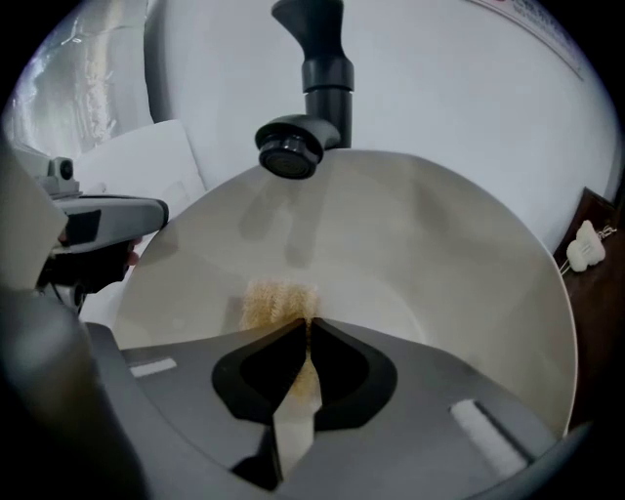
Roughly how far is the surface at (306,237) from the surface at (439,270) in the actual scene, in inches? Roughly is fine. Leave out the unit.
5
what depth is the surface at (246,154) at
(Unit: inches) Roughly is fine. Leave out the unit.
10
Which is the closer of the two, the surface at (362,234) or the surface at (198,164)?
surface at (362,234)
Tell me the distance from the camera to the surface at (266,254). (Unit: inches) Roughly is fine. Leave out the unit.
6
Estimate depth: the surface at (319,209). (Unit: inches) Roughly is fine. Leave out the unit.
5
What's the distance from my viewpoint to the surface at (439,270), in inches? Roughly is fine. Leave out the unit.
4
